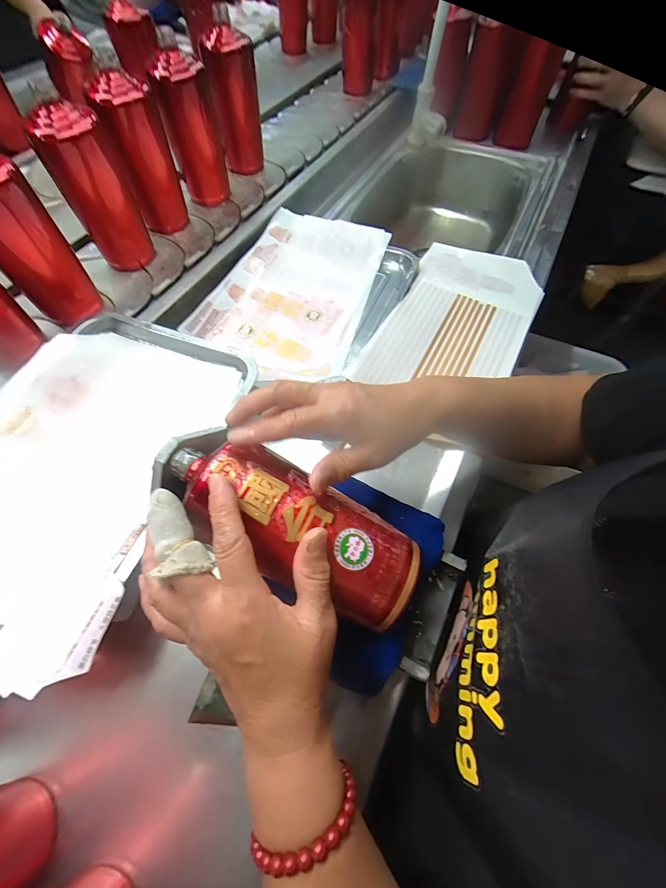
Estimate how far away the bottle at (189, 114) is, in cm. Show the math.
Edges: (166, 42), (220, 204)
Actual span: about 28.5 cm
Span in pixels = sqrt((220 - 166)^2 + (204 - 42)^2) = 171 px
Focal length: about 330 px
Depth = focal length * actual span / span in pixels = 330 * 28.5 / 171 = 55.0 cm
